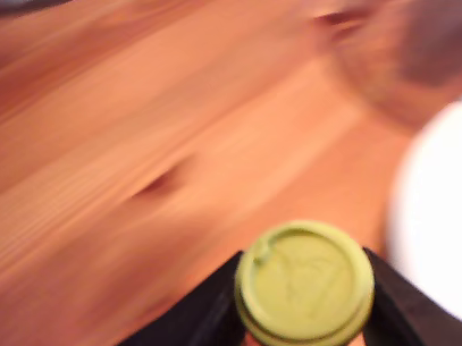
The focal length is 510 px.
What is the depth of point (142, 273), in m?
0.19
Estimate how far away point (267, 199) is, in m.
0.21
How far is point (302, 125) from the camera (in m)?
0.24
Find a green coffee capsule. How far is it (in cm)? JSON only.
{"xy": [304, 286], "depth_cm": 10.9}
